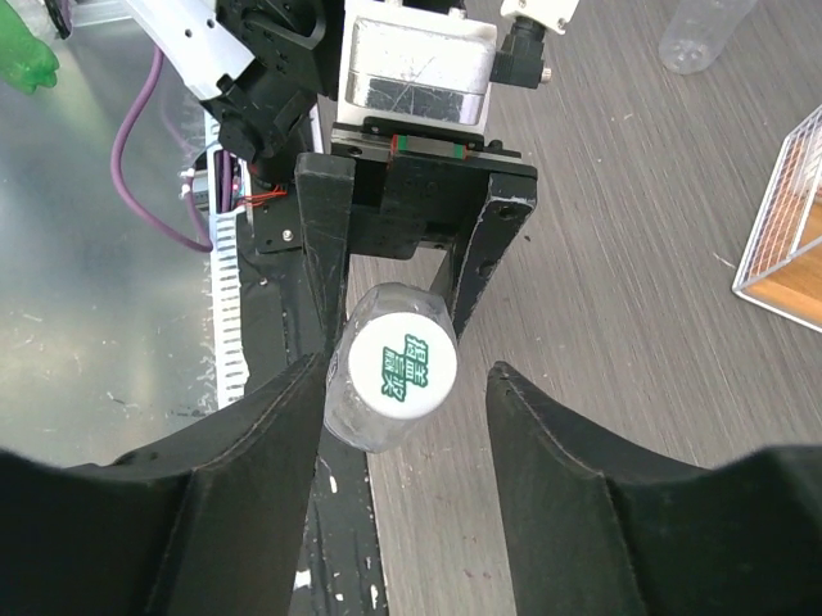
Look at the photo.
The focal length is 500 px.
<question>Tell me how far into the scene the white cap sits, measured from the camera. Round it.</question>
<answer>About 13 cm.</answer>
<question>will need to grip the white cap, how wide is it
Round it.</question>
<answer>About 3 cm.</answer>
